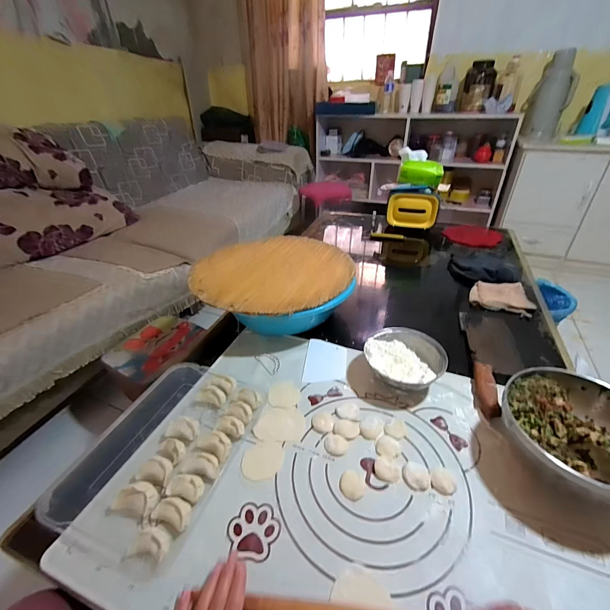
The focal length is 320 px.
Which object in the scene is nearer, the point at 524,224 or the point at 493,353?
the point at 493,353

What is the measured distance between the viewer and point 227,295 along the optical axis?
707 millimetres

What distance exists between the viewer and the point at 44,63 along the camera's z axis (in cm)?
157.1

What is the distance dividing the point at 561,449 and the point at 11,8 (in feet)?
7.848

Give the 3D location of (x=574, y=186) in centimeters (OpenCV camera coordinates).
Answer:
(181.8, -80.2, 214.5)

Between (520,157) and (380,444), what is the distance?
7.984ft

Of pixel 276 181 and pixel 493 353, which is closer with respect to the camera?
pixel 493 353

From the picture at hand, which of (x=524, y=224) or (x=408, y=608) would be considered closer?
(x=408, y=608)

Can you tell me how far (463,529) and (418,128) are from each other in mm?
2766

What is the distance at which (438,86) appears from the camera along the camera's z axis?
2332 millimetres

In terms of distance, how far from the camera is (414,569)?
0.379 m

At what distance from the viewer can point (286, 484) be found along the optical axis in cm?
47.3

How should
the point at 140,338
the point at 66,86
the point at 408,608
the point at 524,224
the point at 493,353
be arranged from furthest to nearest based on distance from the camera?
the point at 524,224 > the point at 66,86 > the point at 140,338 > the point at 493,353 > the point at 408,608

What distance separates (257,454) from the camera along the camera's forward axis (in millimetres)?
514

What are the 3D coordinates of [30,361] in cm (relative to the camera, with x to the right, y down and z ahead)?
(-75.4, 15.5, 87.4)

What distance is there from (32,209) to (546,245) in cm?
304.4

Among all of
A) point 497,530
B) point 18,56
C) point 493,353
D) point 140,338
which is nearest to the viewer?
point 497,530

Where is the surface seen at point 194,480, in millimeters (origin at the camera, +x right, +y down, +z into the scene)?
(-159, 251, 456)

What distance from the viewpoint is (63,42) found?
1621 millimetres

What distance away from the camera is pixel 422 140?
252.6cm

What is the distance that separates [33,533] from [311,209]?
2.549 meters

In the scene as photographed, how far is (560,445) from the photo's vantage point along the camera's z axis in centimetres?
46.0

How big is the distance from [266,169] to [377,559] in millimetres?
2375
